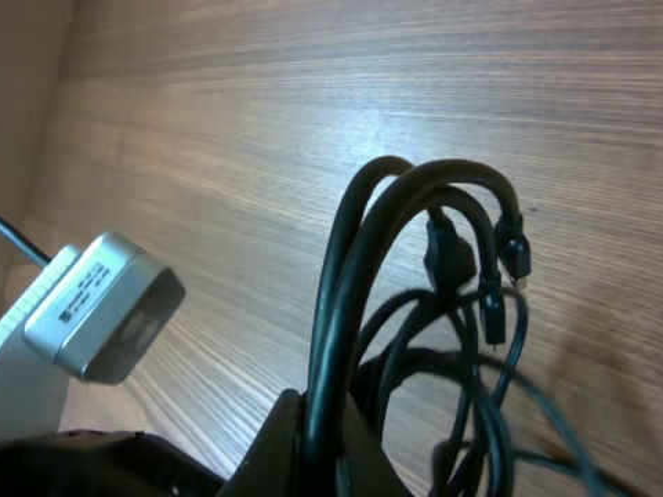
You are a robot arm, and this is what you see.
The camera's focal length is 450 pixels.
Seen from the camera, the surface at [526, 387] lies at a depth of 25.7 cm.
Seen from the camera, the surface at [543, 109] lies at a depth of 27.2 cm.
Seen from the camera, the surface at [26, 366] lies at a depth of 13.2 cm.
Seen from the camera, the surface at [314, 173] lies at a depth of 36.8 cm.
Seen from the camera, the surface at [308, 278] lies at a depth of 35.8 cm.
